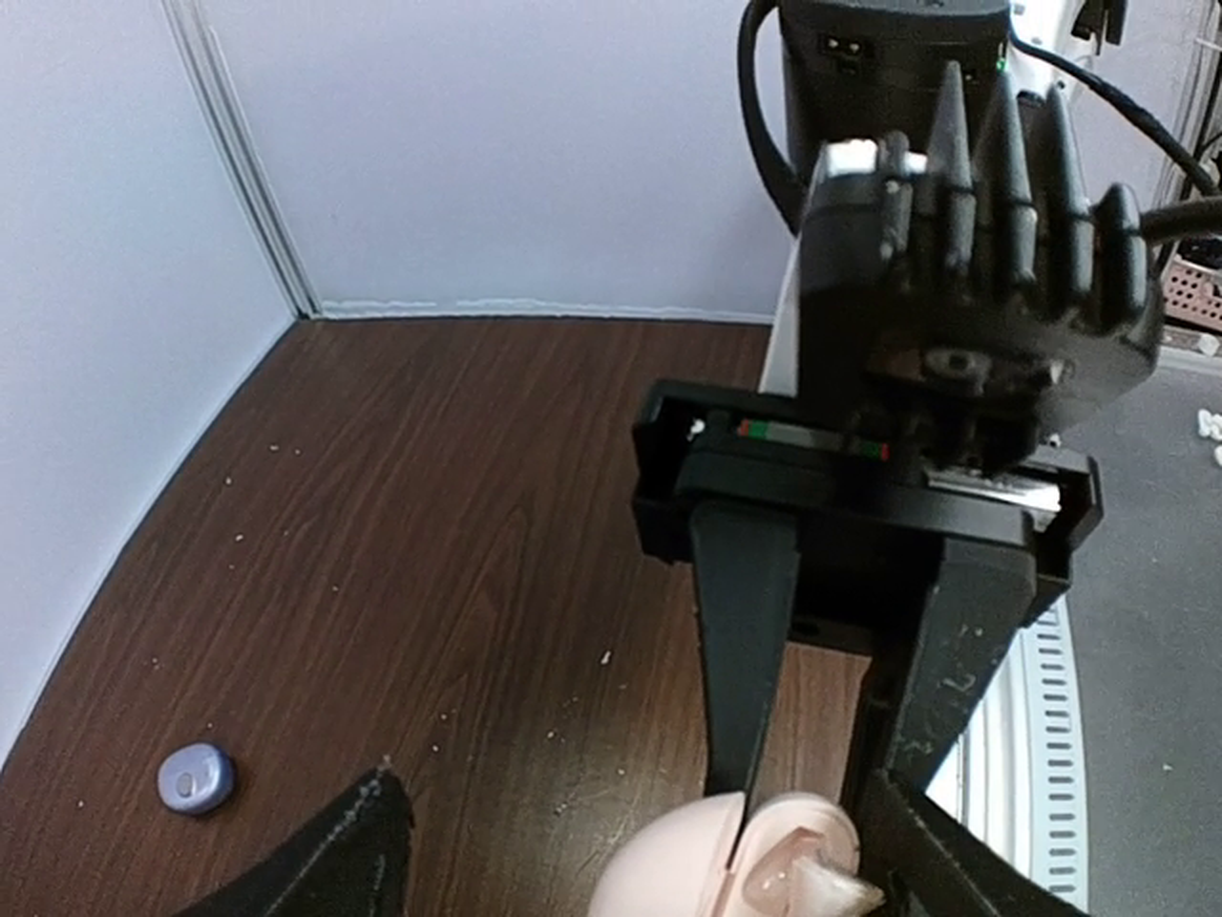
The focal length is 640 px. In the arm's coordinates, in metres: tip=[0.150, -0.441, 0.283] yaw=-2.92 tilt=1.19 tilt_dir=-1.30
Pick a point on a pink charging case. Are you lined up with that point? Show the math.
Pink charging case: at (680, 868)
Going straight down, the gripper lands at: (634, 810)
Gap right in the image ≈ 0.008 m
Gap up in the image ≈ -0.010 m
Image right, in the arm's axes = (cos(yaw), sin(yaw)) = (cos(-2.92), sin(-2.92)) = (-0.976, -0.220)
Image up, in the arm's axes = (-sin(yaw), cos(yaw)) = (0.220, -0.976)
Move = gap right * image right + gap up * image up = 0.008 * (-0.976, -0.220) + (-0.010) * (0.220, -0.976) = (-0.010, 0.008) m
Target = tip + move = (0.150, -0.441) + (-0.010, 0.008) = (0.140, -0.433) m
Distance to move = sqrt((-0.010)^2 + 0.008^2) = 0.013 m
Lined up (within 0.02 m)? 0.013 < 0.02, so yes
